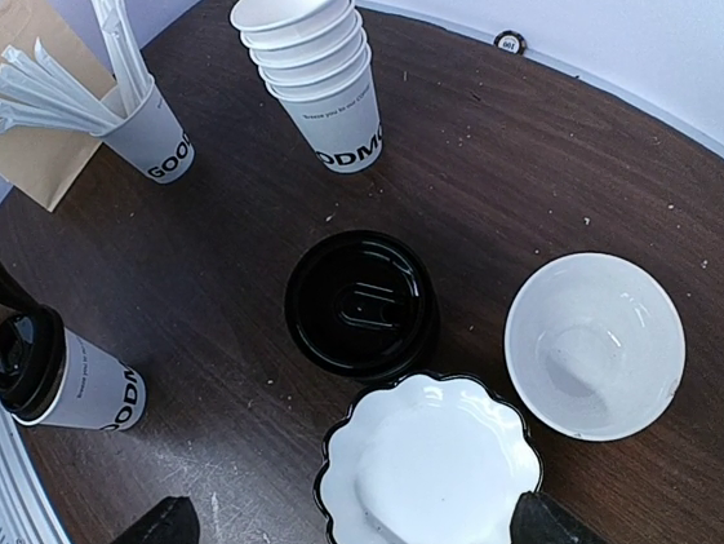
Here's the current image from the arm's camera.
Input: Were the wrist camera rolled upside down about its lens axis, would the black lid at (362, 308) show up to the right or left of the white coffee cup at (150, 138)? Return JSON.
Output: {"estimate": "left"}
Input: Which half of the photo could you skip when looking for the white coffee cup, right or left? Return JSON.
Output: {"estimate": "right"}
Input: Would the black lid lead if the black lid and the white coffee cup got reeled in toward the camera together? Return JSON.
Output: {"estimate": "yes"}
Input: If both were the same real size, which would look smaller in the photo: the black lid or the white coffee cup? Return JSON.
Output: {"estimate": "the white coffee cup"}
